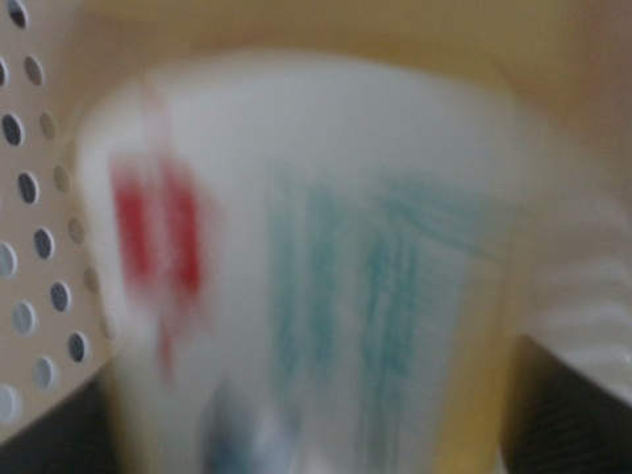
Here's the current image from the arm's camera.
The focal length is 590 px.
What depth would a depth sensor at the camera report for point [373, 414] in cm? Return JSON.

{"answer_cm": 20.2}

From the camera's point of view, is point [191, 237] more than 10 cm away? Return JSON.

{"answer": true}

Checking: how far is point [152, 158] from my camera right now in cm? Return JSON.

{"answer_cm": 20.7}

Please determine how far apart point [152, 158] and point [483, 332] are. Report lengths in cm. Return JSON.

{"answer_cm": 12.9}

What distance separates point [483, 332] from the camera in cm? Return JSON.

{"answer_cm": 20.4}

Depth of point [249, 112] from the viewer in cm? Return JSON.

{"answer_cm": 21.3}

